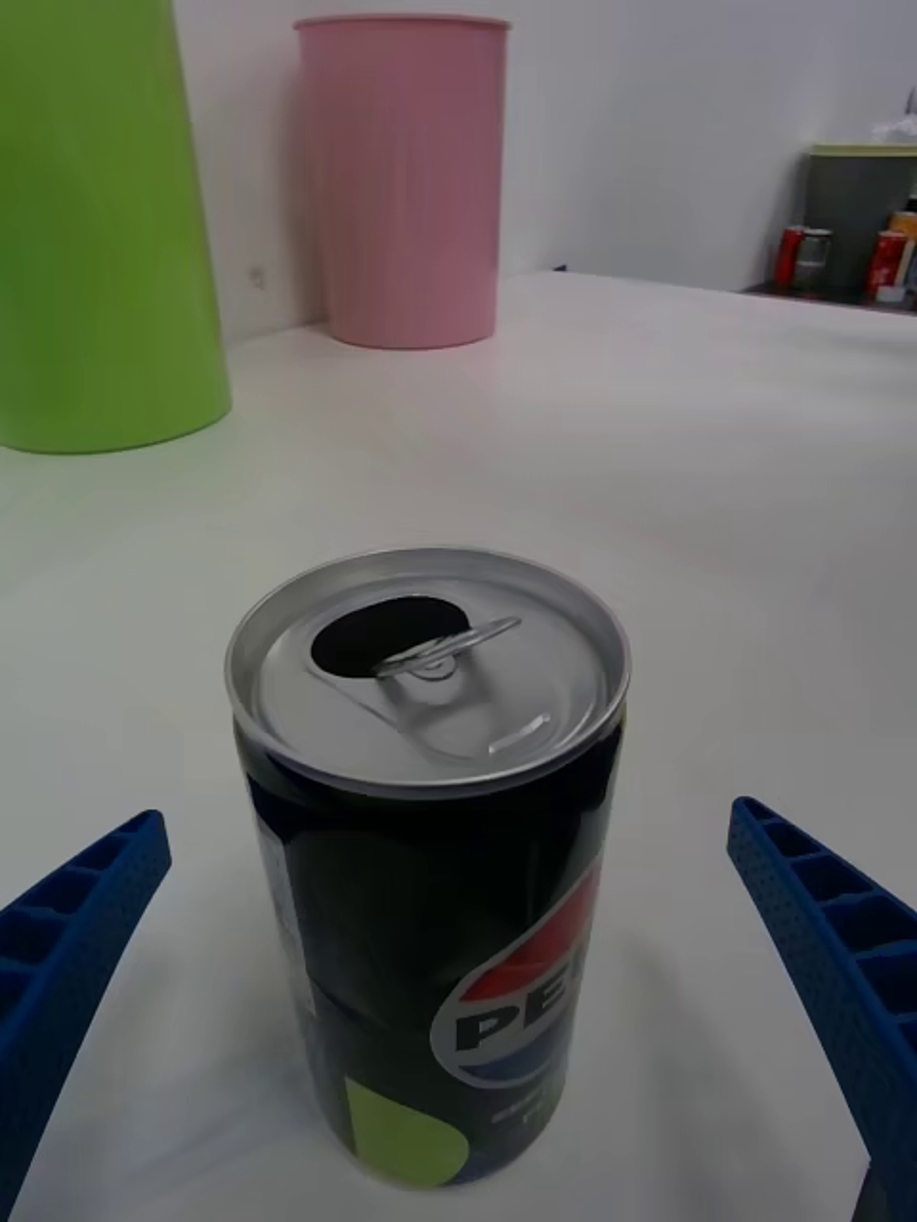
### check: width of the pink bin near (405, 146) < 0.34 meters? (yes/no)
yes

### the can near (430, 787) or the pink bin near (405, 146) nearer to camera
the can

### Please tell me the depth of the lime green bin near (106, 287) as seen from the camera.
39.3 centimeters

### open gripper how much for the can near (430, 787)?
4.6 centimeters

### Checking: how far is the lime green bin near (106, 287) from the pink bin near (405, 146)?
27.0 centimeters

